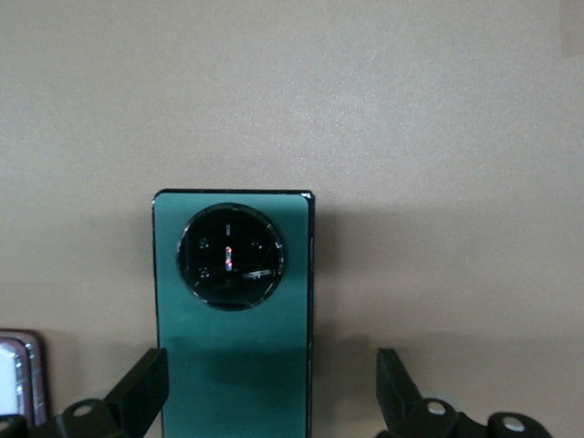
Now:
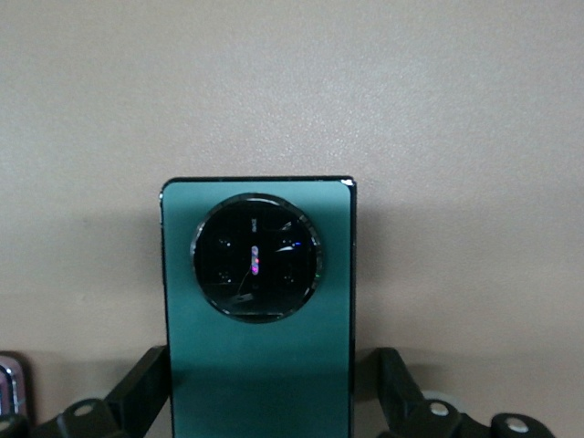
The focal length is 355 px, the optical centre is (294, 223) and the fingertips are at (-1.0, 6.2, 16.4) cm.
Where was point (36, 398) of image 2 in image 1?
[49, 369]
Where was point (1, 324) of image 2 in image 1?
[21, 307]
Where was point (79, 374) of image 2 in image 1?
[86, 351]
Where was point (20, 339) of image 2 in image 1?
[36, 320]
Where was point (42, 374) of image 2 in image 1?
[55, 350]
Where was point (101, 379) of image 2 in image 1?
[104, 355]
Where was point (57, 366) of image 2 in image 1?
[67, 343]
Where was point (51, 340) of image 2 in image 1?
[62, 322]
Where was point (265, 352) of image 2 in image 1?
[237, 334]
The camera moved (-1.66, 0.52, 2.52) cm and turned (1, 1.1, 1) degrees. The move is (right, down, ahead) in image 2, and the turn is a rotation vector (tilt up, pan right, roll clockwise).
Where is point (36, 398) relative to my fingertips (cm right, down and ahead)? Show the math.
Match in image 1: (49, 369)
Lens distortion: small
With the camera's turn undone = (49, 369) rotated by (-1, -1.1, -1) degrees = (40, 383)
Shift in y = 383 - 398 = -15 px
Pixels from centre = 383 - 223 = 160 px
Depth = (focal length * move down - pixels from centre * move ahead) / shift = (355 * 0.52 - 160 * 2.52) / (-15) = (184.6 - 403.2) / (-15) = -218.6 / (-15) = 14.6 cm
Right of the camera ~ -10.8 cm
Down from the camera ~ 7.2 cm
Offset = (right, down, depth) - fingertips = (-10.8, 7.2, 14.6) - (-1.0, 6.2, 16.4) = (-9.8, 1.0, -1.8) cm
If I closed now, would that point be between the fingertips? no
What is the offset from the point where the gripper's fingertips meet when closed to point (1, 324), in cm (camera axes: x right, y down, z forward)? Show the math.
Match in image 1: (21, 307)
Lens distortion: small
With the camera's turn undone = (21, 307) rotated by (-1, -1.1, -1) degrees = (10, 320)
Shift in x = 10 - 1 = 9 px, too small to triangulate
Depth by eye ~ 14.4 cm
Right of the camera ~ -12.0 cm
Down from the camera ~ 4.2 cm
Offset = (right, down, depth) - fingertips = (-12.0, 4.2, 14.4) - (-1.0, 6.2, 16.4) = (-11.0, -2.0, -2.0) cm
If I closed now, would that point be between the fingertips? no
